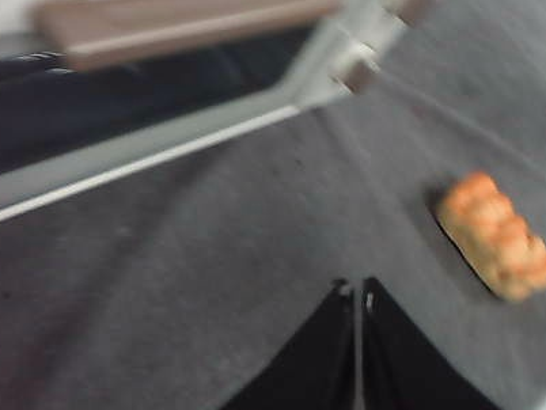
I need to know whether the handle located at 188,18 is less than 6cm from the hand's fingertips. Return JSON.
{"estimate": false}

